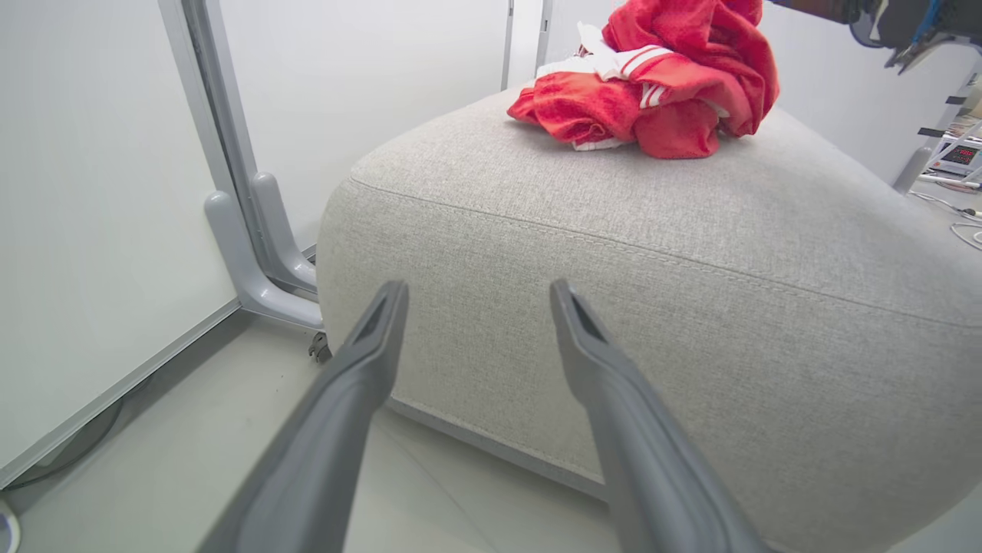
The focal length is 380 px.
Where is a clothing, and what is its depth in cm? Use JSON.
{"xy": [659, 84], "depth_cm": 27.5}
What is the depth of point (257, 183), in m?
0.549
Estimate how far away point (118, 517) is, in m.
0.376
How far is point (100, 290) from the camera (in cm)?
39.2
